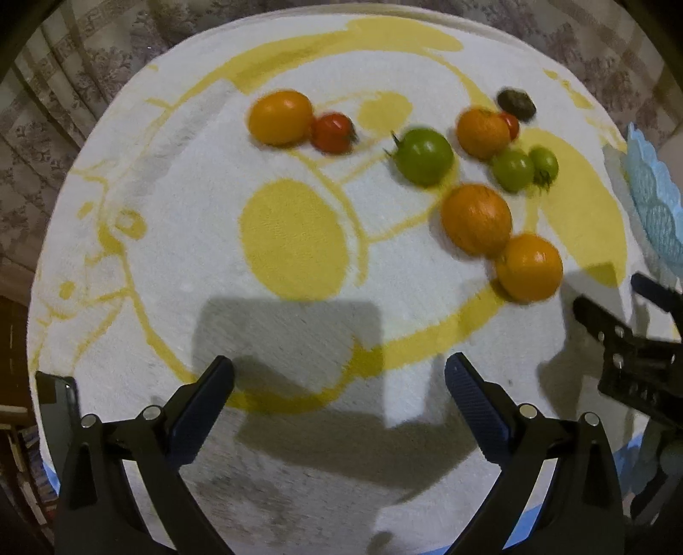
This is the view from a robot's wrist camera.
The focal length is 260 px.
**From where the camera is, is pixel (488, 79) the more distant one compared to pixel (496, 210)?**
Yes.

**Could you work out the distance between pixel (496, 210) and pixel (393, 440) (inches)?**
4.7in.

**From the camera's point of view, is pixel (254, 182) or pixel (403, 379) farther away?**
Pixel (254, 182).

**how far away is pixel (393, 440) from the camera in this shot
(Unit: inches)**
4.2in.

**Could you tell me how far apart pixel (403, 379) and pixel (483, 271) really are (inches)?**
2.9in.

